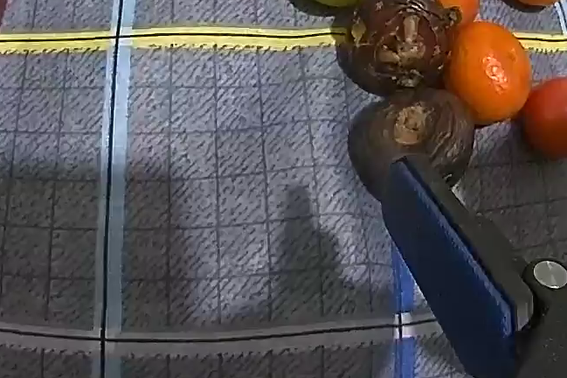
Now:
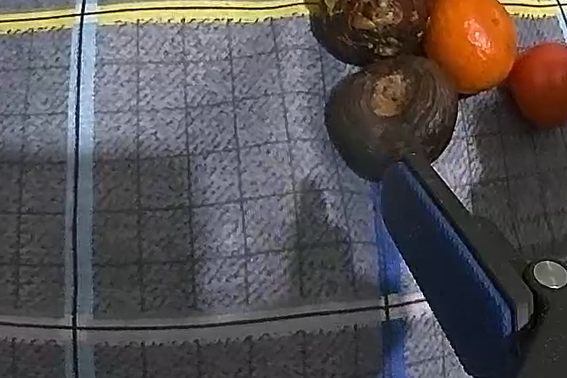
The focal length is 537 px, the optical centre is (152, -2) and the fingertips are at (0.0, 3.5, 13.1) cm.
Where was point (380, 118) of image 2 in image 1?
[401, 147]
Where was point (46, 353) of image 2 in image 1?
[74, 364]
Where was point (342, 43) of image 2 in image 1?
[366, 74]
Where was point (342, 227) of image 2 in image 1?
[362, 250]
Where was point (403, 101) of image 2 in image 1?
[423, 131]
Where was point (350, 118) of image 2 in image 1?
[372, 146]
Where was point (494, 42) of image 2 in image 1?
[510, 76]
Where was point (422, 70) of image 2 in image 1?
[442, 102]
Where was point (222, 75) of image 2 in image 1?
[251, 101]
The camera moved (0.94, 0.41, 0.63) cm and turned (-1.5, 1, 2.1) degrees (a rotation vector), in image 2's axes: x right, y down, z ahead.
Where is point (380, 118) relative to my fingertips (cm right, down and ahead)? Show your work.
Same point in image 1: (401, 147)
Lens distortion: too large to triangulate
Depth by eye ≈ 15.0 cm
Right of the camera ≈ 6.9 cm
Down from the camera ≈ 3.6 cm
Offset = (right, down, depth) − fingertips = (6.9, 3.6, 15.0) − (0.0, 3.5, 13.1) = (6.9, 0.1, 1.9) cm
Between the fingers? no
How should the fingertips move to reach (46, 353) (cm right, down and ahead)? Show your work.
Same point in image 1: (74, 364)
Lens distortion: too large to triangulate
Depth by eye ≈ 13.3 cm
Right of the camera ≈ -3.2 cm
Down from the camera ≈ 10.6 cm
Offset = (right, down, depth) − fingertips = (-3.2, 10.6, 13.3) − (0.0, 3.5, 13.1) = (-3.2, 7.1, 0.2) cm
Between the fingers? no
